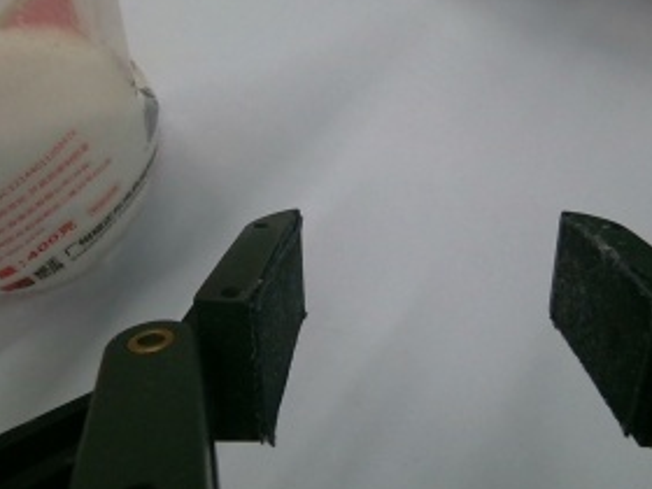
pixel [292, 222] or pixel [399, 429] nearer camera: Pixel [292, 222].
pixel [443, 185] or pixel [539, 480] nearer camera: Pixel [539, 480].
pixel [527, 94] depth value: 251mm.
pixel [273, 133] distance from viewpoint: 230mm.
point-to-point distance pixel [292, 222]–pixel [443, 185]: 135mm.
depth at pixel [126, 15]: 256mm.
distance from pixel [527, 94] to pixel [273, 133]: 132mm.
